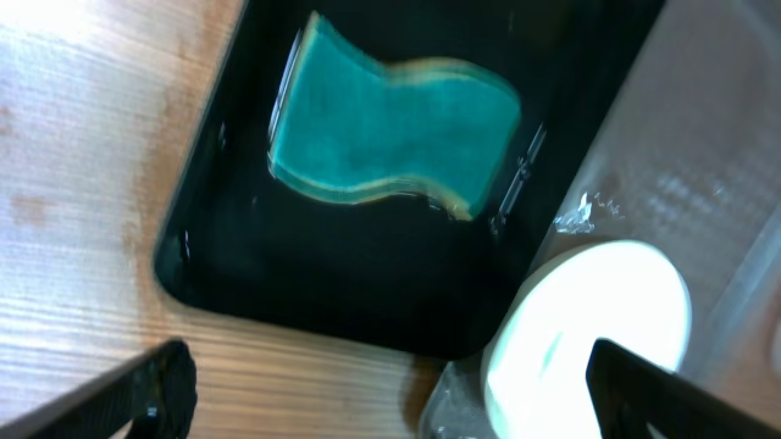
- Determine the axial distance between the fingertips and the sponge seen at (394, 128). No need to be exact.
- 5in
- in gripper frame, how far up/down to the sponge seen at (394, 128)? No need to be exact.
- Up by 1in
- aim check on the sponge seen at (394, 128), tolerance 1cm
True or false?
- False
